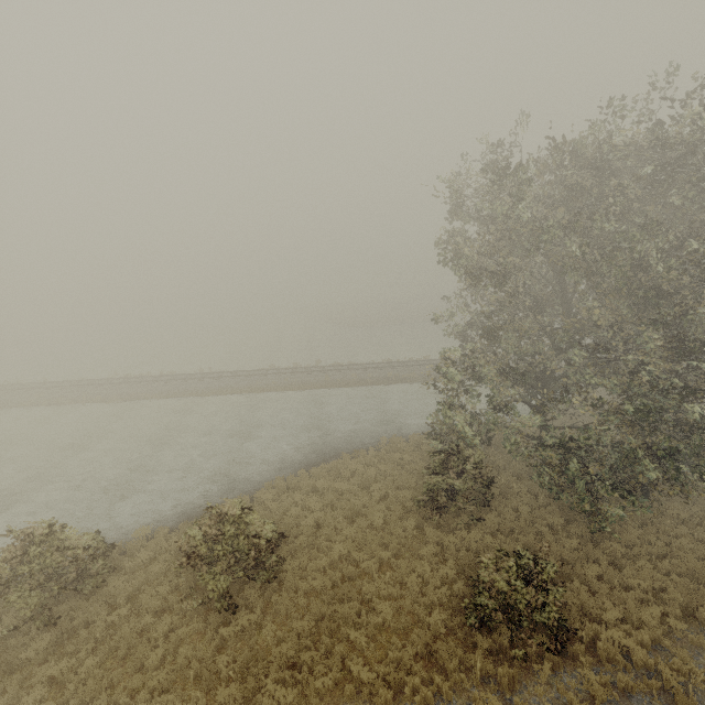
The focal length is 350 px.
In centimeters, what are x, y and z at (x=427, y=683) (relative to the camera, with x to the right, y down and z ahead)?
(189, 828, 882)

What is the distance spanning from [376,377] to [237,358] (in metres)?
20.0

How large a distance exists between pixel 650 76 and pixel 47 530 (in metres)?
22.3

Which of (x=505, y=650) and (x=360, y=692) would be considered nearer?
(x=360, y=692)

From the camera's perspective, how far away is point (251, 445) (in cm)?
2195

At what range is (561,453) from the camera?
41.3 ft

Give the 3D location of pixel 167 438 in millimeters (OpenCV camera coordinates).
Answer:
(-12186, 5711, 23281)

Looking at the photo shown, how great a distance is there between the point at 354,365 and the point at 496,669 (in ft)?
92.7

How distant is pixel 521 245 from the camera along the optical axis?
1346 centimetres

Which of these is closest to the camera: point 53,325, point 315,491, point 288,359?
point 315,491

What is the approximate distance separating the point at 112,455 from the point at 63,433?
256 inches

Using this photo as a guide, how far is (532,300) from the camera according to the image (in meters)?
16.7

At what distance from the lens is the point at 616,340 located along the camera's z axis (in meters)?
11.9

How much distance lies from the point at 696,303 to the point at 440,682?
12.1 meters

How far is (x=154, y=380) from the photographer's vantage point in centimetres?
3222

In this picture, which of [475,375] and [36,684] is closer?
[36,684]

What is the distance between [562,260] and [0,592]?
21167 mm

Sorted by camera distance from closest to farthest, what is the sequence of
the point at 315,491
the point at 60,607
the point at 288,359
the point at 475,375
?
the point at 60,607 < the point at 475,375 < the point at 315,491 < the point at 288,359

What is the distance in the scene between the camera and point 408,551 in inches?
522

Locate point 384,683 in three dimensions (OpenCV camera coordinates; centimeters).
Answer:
(80, 814, 866)

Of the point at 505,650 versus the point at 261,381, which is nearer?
the point at 505,650

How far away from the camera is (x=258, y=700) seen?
336 inches
